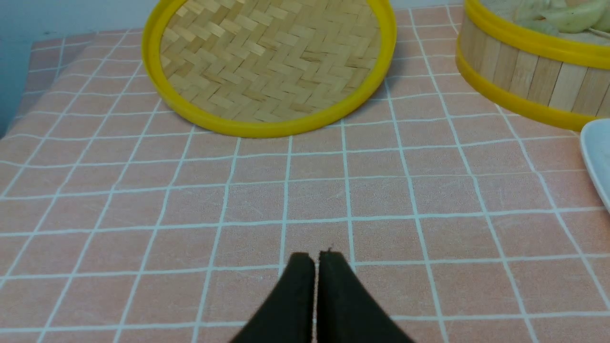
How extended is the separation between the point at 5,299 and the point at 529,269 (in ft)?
1.11

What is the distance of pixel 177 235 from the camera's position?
1.037 feet

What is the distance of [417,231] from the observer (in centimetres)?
30.2

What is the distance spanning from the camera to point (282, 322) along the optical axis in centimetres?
8.0

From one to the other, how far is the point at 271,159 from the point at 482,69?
8.54 inches

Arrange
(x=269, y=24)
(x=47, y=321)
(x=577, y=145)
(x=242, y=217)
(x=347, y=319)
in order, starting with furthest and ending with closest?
(x=269, y=24) → (x=577, y=145) → (x=242, y=217) → (x=47, y=321) → (x=347, y=319)

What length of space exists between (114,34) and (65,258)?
396 millimetres

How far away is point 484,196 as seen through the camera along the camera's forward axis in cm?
32.1

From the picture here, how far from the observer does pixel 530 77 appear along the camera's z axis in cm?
36.7

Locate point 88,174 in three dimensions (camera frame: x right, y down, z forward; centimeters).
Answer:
(-19.0, -0.2, 37.6)

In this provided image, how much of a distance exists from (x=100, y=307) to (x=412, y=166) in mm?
248

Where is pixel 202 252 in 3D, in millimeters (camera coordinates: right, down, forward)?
(-74, 53, 302)

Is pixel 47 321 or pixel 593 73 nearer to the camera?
pixel 47 321

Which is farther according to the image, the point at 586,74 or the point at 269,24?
the point at 269,24

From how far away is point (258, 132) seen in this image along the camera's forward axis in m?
0.39

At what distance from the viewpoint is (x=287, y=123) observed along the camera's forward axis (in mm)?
393

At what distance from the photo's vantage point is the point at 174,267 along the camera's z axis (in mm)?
294

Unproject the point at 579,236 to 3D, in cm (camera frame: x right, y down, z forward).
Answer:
(18.1, 3.9, 28.7)

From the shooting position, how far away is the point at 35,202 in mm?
353

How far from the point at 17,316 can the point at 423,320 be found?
0.25 meters

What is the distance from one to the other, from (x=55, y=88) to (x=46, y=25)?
17.5 cm

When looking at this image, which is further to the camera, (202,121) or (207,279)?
(202,121)

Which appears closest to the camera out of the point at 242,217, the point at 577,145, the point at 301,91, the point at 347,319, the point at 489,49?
the point at 347,319
